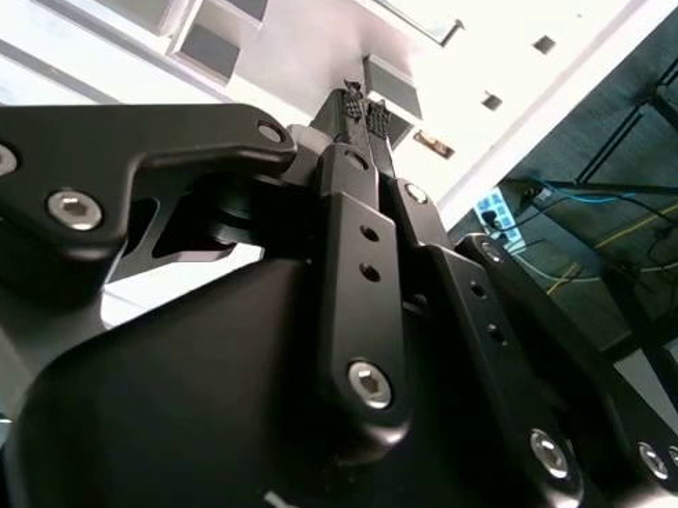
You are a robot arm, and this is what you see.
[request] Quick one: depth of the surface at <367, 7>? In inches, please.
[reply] roughly 11 inches
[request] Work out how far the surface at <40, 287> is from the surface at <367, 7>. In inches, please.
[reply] roughly 9 inches
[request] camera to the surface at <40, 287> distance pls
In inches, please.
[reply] roughly 3 inches
